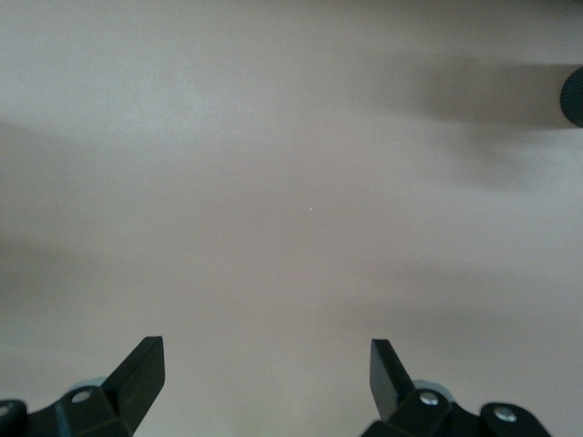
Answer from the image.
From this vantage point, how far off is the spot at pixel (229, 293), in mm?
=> Approximately 618 millimetres.
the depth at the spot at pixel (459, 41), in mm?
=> 539 millimetres or so.
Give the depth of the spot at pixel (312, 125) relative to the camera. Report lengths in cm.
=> Approximately 56.8 centimetres.
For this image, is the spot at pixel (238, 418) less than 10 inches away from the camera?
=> no
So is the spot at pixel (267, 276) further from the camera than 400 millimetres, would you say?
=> yes
